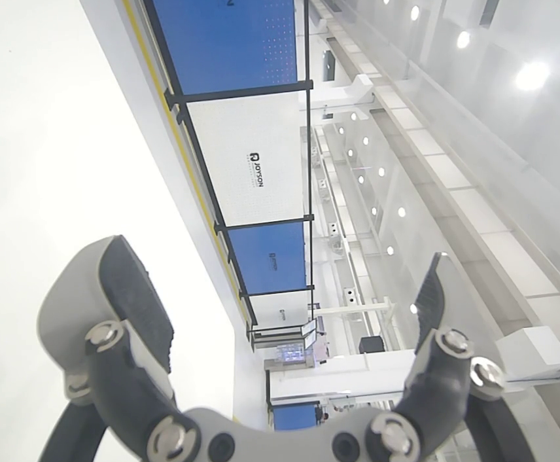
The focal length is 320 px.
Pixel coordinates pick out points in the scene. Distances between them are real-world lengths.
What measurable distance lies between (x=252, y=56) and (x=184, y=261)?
1.929m

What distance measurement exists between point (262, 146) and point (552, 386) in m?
3.743

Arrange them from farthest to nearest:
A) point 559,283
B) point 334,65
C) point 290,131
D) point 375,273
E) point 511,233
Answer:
1. point 334,65
2. point 375,273
3. point 511,233
4. point 559,283
5. point 290,131

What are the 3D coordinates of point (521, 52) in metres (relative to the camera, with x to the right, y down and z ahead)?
(2.870, -2.129, 3.527)

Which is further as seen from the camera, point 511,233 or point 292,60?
point 511,233

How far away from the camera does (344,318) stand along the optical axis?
17.782ft

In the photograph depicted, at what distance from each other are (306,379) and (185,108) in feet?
13.359

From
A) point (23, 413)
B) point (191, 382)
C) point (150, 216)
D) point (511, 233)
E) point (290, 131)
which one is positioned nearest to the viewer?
point (23, 413)

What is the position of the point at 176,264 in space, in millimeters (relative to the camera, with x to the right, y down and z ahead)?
(-192, 63, 555)

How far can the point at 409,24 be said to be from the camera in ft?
17.386

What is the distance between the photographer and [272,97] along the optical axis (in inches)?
74.99

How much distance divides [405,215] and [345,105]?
2.290 m

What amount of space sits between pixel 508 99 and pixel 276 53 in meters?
3.434

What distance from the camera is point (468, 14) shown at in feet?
13.516

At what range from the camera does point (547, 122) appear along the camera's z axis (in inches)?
132.04

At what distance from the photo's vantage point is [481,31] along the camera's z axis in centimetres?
401.1

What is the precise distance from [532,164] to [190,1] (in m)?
4.065

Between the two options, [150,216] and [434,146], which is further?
[434,146]

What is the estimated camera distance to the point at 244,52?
2.042 meters

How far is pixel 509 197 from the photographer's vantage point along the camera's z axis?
3896mm

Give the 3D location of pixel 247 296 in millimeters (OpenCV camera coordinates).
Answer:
(-386, 780, 3581)

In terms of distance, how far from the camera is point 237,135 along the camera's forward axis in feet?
6.840

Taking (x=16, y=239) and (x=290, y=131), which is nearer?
(x=16, y=239)
